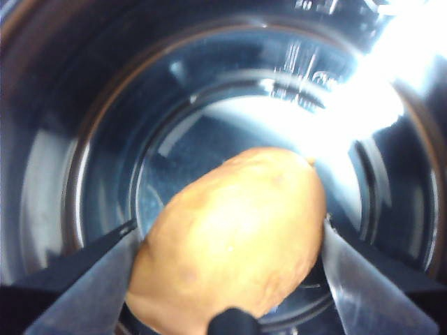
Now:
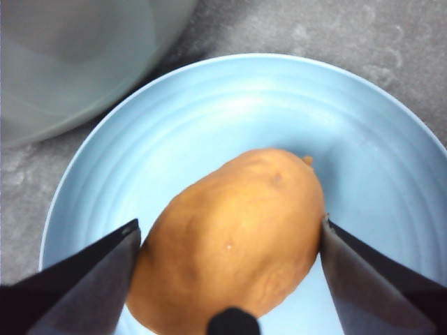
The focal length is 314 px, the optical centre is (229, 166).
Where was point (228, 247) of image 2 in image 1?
moved
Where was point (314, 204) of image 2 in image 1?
moved
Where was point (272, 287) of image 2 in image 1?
moved
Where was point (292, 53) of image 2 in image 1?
out of view
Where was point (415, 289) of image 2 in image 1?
on the gripper
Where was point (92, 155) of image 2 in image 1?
out of view
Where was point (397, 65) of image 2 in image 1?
out of view
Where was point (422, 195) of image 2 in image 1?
out of view
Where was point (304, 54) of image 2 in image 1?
out of view
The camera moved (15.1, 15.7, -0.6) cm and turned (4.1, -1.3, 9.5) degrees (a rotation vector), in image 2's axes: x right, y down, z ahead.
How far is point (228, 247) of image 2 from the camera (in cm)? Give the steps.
Match in image 1: it moved, so can't triangulate
Depth ≈ 9.9 cm
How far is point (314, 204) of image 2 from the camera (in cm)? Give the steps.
Match in image 1: it moved, so can't triangulate
Depth ≈ 12.3 cm
